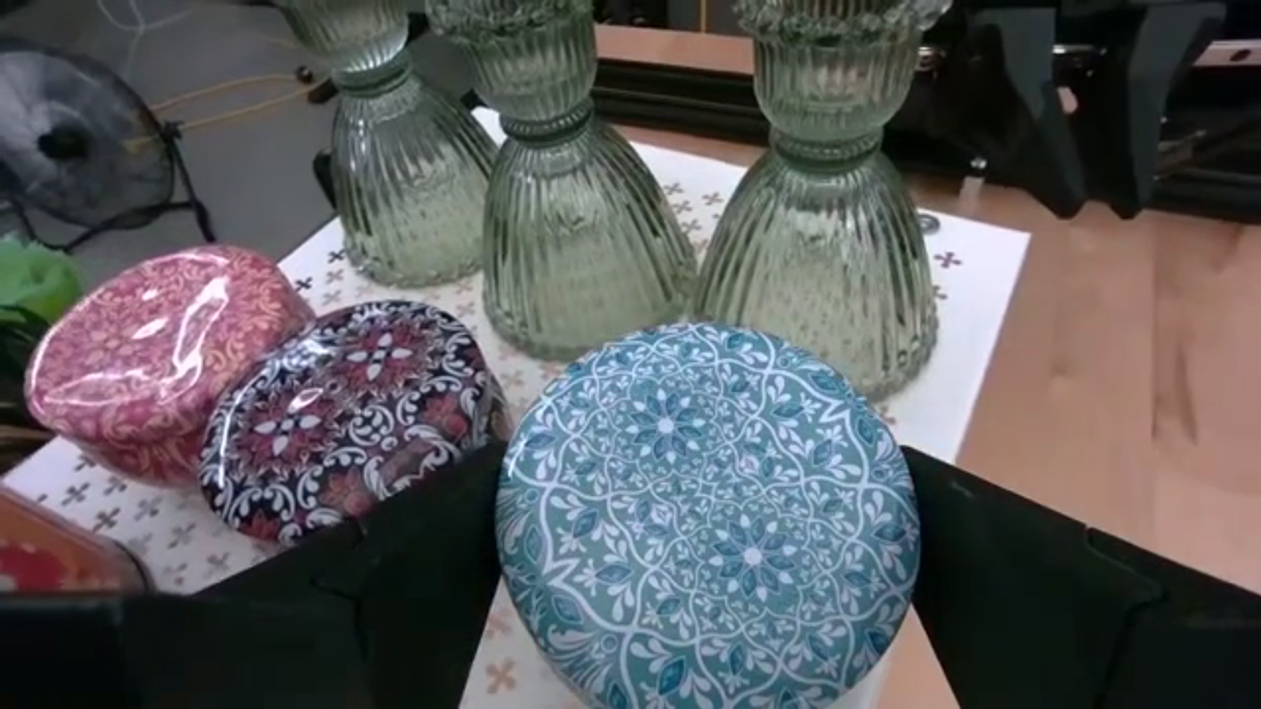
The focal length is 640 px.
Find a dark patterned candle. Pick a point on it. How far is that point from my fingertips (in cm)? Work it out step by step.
Where the fingertips would meet: pixel (695, 472), depth ≈ 11.0 cm
Dark patterned candle: pixel (357, 414), depth ≈ 12.8 cm
Forward = object depth - fingertip depth = 12.8 - 11.0 = 1.8 cm
Right of the fingertips ≈ -6.6 cm
Down from the fingertips ≈ -0.8 cm
Distance = √(forward² + right² + down²) = √(1.8² + (-6.6)² + (-0.8)²) = 6.9 cm
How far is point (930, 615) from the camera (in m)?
0.091
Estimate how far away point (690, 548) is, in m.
0.085
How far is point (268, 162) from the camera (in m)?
2.311
